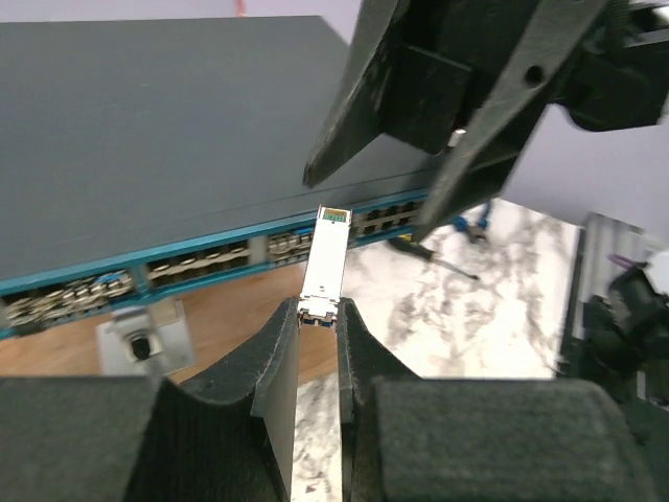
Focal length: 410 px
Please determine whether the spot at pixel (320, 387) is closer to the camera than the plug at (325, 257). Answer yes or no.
No.
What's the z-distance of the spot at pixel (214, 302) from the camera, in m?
Approx. 0.543 m.
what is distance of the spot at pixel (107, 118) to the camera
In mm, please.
Approx. 278 mm.
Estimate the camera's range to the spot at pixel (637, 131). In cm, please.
Approx. 62.9 cm.
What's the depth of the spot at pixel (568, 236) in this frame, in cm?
Approx. 70.5 cm.
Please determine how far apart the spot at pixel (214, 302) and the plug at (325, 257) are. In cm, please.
Approx. 42.6 cm.
